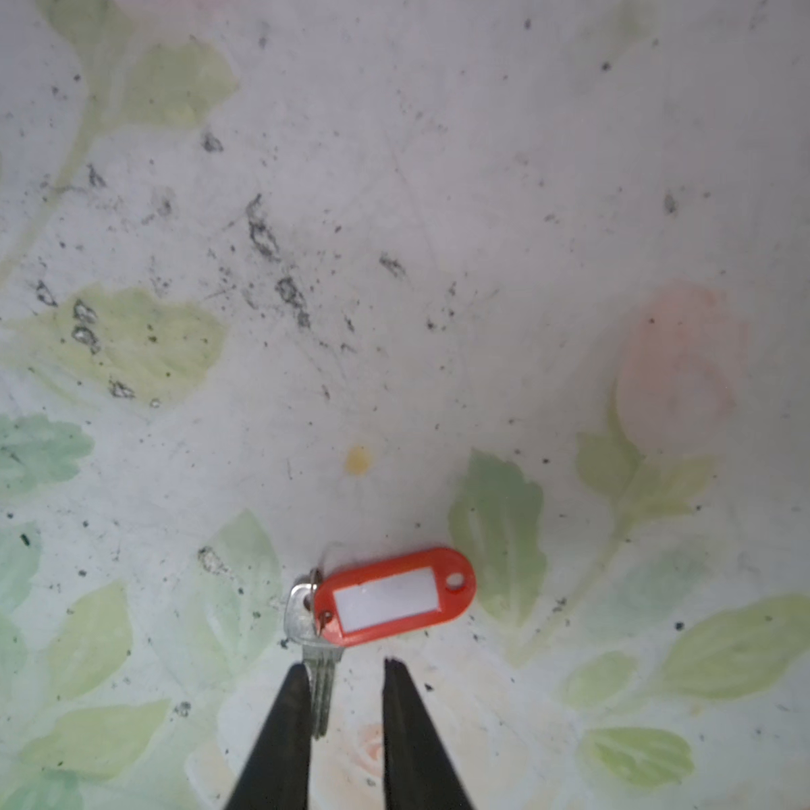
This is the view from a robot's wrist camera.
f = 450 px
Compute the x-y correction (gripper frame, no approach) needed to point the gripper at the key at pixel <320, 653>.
Left 6 millimeters, down 33 millimeters
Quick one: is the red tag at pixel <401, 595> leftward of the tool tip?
No
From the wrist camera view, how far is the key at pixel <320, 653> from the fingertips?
Approximately 48 millimeters
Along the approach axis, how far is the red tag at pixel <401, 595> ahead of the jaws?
Approximately 37 millimeters
